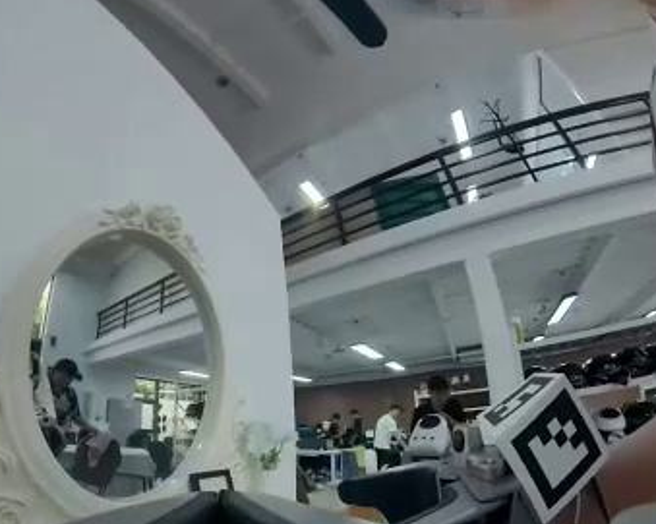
**Kindly provide the distance between the point at (208, 256) and the point at (281, 350). [millimeters] Roughly is fine.**
468

**the point at (88, 497) or the point at (93, 151) nearer to camera**
point at (88, 497)

**the depth at the point at (208, 256)? [millimeters] Roughly is fine.**
819

**depth from camera for the point at (449, 234)
[millimeters] Roughly is fine.**
3071

**How far does the point at (101, 105) lie from the point of view of this shot? [millimeters] Roughly is fine.**
653

